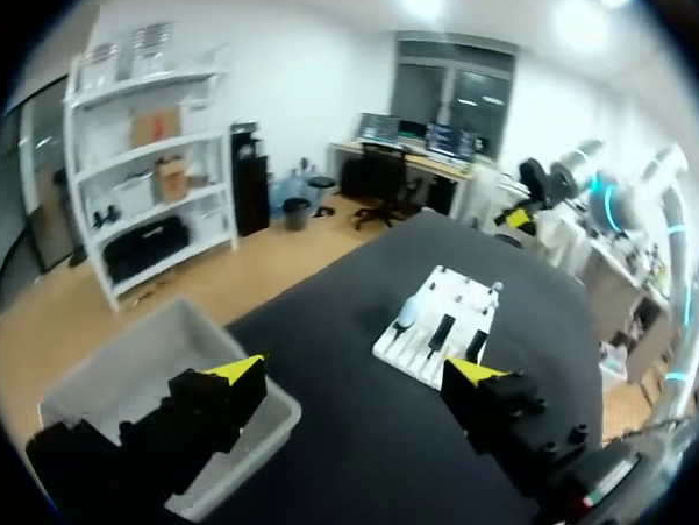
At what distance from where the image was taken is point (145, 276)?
1321 millimetres

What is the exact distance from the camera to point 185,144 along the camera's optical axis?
147.4 cm

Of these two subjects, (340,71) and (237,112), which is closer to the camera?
(237,112)

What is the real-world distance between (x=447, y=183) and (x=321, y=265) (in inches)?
55.72

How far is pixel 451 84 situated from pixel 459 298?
303.4cm

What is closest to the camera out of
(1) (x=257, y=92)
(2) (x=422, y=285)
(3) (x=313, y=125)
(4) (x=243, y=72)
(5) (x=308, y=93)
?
(2) (x=422, y=285)

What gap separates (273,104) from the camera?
1.853m

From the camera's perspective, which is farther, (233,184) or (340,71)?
(340,71)

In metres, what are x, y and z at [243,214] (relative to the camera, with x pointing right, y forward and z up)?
(-0.932, 1.991, 0.425)

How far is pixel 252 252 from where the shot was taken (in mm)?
1881

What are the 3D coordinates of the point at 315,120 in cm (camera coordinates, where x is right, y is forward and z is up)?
(-36.2, 228.1, 151.5)

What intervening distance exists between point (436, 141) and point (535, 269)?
2.093 meters

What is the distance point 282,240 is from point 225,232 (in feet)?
1.662

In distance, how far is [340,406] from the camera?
25.7cm

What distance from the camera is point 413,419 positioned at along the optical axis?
24.5cm

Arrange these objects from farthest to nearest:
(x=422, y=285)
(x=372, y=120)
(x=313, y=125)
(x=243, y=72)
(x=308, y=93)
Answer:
1. (x=372, y=120)
2. (x=313, y=125)
3. (x=308, y=93)
4. (x=243, y=72)
5. (x=422, y=285)

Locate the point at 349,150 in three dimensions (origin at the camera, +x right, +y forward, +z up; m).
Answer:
(-0.003, 2.396, 1.179)

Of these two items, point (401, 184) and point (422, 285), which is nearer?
point (422, 285)

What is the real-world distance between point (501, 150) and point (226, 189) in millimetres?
2740

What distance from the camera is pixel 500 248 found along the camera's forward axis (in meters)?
0.689

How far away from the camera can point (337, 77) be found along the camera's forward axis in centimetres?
217.1

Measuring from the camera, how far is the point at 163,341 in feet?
0.851

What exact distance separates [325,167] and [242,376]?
2.847 m
